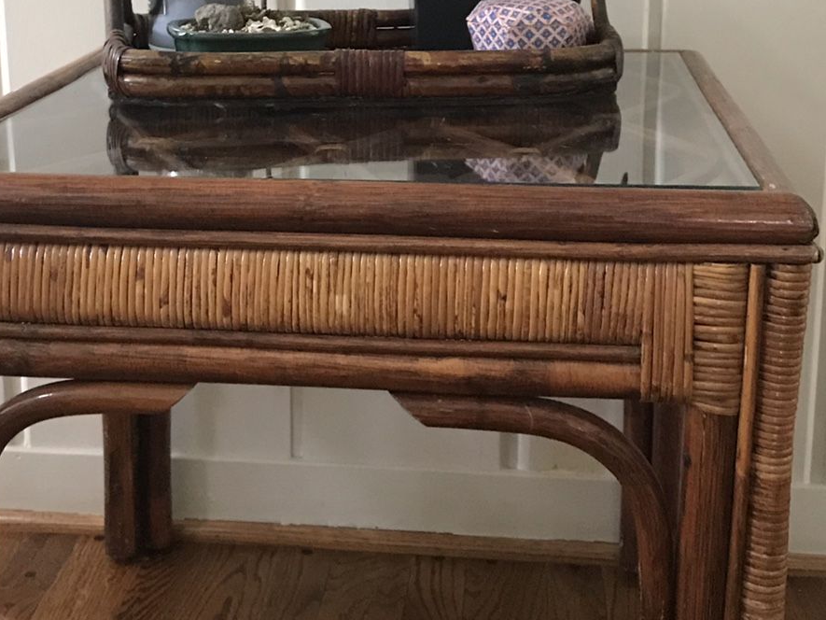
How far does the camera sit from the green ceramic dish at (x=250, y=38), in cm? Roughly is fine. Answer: 148 centimetres
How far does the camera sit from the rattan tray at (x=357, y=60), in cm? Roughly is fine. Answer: 142 centimetres
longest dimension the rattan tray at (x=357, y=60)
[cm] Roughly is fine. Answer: 38 centimetres
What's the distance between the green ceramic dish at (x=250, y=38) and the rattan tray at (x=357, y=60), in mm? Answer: 106 millimetres
